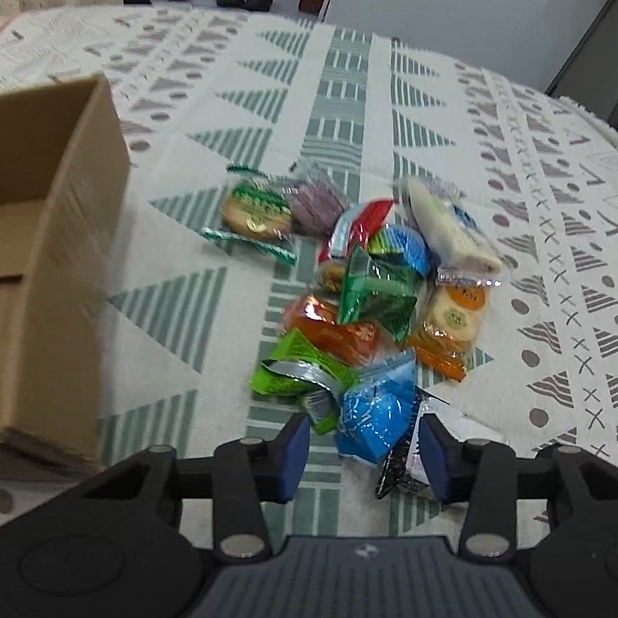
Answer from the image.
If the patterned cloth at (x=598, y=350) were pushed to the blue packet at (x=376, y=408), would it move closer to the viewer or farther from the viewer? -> closer
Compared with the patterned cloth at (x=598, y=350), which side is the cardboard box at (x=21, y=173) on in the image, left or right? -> left
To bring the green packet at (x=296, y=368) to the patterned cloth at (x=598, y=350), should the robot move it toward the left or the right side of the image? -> right
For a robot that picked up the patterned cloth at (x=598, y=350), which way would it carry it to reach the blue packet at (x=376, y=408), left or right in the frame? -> left
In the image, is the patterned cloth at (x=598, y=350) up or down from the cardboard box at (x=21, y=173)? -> down
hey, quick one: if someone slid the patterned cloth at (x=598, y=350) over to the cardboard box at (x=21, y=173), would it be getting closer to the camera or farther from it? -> closer
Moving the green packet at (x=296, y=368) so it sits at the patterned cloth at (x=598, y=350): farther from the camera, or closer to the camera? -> farther
